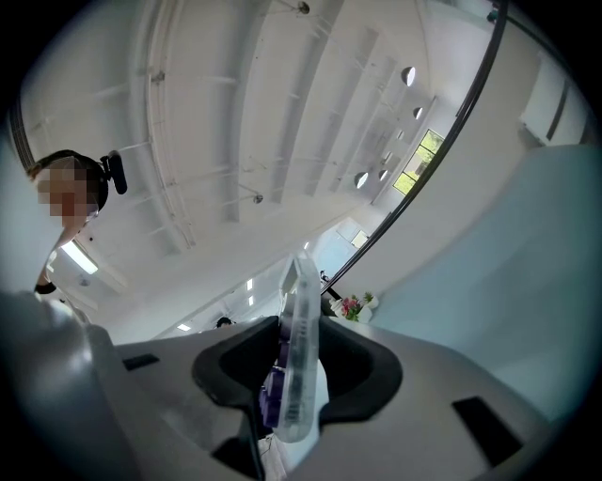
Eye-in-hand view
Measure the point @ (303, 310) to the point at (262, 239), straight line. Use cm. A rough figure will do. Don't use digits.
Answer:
three hundred thirteen centimetres
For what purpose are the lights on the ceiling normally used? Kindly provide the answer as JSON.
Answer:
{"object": "ceiling lights", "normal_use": "illuminating an indoor space"}
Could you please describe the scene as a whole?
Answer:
The scene is a bright indoor space with a high white ceiling, seen through a fisheye lens. In the foreground, dark gripper jaws hold a clear plastic item with purple parts, while a person wearing a head-mounted device appears at the left. Lights, a window and a plant with red and green colouring are visible in the background.
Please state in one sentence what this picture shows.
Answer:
The picture is a wide-angle view from a gripper holding a translucent plastic object between its dark jaws, inside a room with a high white ceiling.
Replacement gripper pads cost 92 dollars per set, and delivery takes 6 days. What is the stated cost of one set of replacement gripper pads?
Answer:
92 dollars
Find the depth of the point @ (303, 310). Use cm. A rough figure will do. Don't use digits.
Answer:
ten centimetres
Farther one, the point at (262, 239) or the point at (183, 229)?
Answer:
the point at (262, 239)
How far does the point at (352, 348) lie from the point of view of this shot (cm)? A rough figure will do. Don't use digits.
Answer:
seven centimetres
